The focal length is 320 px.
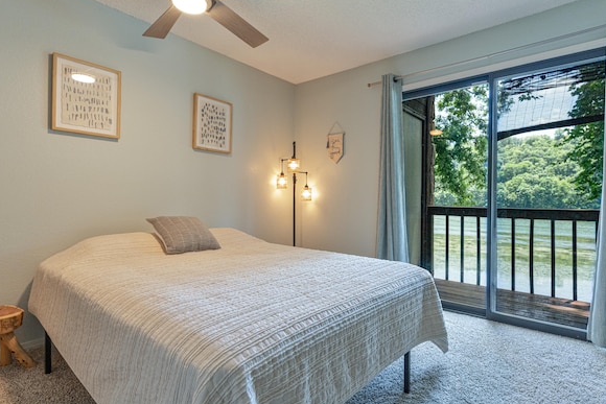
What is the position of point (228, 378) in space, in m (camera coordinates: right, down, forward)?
(-0.20, 0.46, 0.85)

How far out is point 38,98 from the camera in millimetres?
2150

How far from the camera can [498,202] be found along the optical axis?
277 centimetres

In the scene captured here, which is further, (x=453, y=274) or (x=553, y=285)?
(x=453, y=274)

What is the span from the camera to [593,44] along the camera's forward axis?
2255mm

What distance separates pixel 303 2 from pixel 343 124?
1.48 metres

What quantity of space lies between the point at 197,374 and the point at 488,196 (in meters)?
2.77

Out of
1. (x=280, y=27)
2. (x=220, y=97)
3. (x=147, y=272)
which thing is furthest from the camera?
(x=220, y=97)

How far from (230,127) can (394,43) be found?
5.87 feet

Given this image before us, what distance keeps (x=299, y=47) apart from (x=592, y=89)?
2.43 m

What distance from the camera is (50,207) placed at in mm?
2211

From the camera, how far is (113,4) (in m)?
2.42

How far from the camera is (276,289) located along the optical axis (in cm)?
140

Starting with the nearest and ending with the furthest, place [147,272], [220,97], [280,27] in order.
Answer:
[147,272]
[280,27]
[220,97]

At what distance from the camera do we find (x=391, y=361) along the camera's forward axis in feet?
4.92

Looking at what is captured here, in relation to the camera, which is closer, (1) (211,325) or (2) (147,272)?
(1) (211,325)

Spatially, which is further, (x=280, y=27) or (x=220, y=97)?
(x=220, y=97)

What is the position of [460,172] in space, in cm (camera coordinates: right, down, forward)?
(155, -29, 311)

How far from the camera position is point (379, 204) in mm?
3214

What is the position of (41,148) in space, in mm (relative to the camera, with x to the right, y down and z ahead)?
(-1750, -358, 2170)

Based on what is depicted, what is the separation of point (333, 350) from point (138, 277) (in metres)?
1.01

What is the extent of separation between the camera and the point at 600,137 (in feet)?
7.70

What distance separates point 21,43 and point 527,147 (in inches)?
150
